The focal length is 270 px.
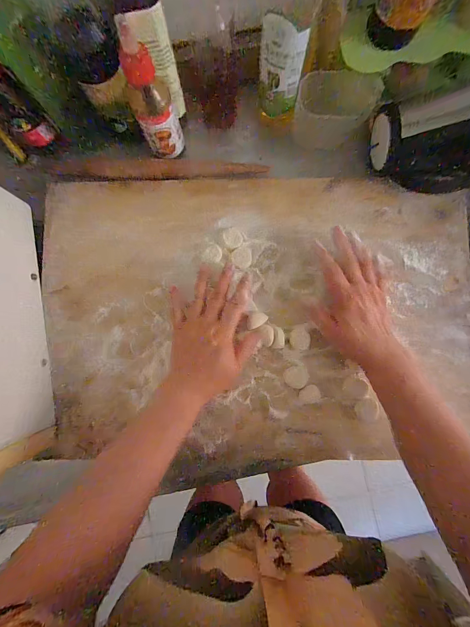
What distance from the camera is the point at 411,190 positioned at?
37.5cm

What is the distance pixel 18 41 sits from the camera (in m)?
0.295

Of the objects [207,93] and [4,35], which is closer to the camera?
[4,35]

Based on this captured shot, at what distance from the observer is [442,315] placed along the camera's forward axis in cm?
37.3

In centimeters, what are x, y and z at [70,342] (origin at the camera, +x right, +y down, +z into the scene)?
(-22.7, 4.0, 37.5)

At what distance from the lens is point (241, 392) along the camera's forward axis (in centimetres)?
36.7

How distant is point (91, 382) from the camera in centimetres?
36.8

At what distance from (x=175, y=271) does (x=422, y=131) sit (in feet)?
1.197

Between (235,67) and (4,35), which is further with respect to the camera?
(235,67)

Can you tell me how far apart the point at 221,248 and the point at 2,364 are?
0.975 ft

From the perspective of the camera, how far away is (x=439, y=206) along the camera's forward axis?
0.379 meters

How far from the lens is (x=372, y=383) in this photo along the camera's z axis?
0.361m

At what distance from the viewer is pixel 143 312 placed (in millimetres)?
379

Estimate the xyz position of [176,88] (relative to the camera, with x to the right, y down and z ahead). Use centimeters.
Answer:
(-7.5, -28.9, 34.9)

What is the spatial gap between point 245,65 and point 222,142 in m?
0.095

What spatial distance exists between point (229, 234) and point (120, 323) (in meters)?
0.197

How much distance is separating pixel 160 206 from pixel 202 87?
176 millimetres

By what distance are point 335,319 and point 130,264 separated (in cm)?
29.4

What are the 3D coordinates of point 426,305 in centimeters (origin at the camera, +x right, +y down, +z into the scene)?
(26.4, -1.0, 37.5)

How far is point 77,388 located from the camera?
1.197 ft
